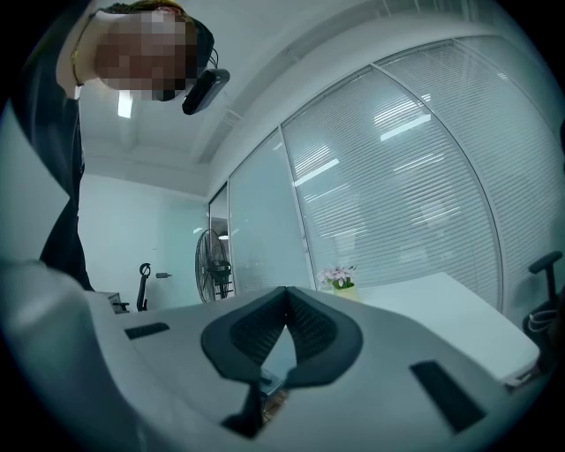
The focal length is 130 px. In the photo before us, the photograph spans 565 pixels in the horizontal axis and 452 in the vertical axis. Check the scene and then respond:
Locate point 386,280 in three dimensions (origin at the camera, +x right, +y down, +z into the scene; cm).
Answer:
(51.6, 29.0, 55.4)

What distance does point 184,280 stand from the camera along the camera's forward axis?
1.673m

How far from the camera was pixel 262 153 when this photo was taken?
4.442 ft

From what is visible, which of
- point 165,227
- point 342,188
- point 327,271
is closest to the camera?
point 327,271

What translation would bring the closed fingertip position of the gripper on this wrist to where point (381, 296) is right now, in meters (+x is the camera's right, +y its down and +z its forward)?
(0.407, 0.248, 0.334)

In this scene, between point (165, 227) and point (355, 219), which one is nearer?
point (355, 219)

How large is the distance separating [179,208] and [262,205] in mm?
1790

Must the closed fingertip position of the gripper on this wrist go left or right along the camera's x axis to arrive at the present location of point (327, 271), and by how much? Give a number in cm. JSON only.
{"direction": "right", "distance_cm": 17.4}

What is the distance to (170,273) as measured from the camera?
1565mm

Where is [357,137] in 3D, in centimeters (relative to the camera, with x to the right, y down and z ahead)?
(46.6, -55.9, 71.3)

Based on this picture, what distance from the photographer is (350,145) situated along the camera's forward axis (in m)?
0.742

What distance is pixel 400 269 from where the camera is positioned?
0.516 m

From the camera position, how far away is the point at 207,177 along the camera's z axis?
8.390 ft

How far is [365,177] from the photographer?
0.680 meters

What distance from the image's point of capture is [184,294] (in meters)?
1.586

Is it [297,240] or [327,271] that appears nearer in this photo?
[327,271]

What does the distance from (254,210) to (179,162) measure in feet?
7.849

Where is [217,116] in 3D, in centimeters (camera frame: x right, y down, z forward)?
(-109.4, -173.3, 168.6)

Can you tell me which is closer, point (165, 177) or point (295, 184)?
point (295, 184)

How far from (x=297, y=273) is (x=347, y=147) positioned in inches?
36.45

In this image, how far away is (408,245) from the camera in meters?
0.506

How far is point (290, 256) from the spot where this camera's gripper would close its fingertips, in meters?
0.898

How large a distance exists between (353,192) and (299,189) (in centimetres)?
40.0

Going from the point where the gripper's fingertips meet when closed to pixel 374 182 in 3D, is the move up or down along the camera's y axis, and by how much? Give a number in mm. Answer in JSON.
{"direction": "up", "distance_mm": 282}

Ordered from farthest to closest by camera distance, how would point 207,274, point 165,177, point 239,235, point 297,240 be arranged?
1. point 165,177
2. point 239,235
3. point 207,274
4. point 297,240

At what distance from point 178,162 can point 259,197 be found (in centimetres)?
240.7

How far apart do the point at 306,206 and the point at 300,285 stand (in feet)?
1.869
